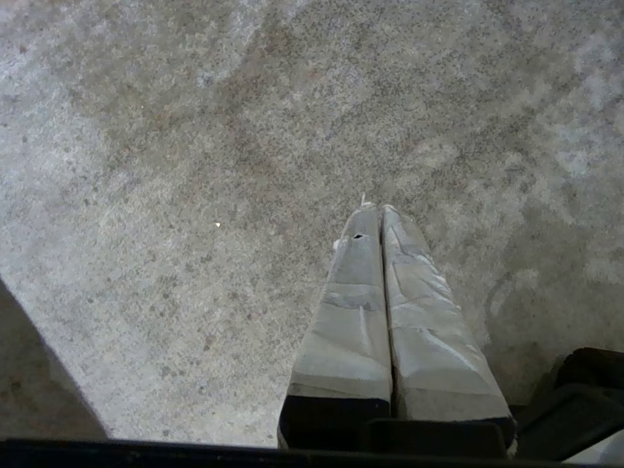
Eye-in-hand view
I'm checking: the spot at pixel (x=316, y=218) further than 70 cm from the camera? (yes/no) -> No
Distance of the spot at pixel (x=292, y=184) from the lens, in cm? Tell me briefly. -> 53.6 cm, roughly.
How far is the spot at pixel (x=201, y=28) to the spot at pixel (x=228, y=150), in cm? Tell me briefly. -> They're about 15.3 cm apart.
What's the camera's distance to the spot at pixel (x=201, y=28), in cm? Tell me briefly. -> It's about 53.2 cm away.
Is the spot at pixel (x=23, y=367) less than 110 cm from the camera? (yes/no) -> Yes
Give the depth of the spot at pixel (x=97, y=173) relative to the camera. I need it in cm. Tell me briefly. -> It's about 54.7 cm away.
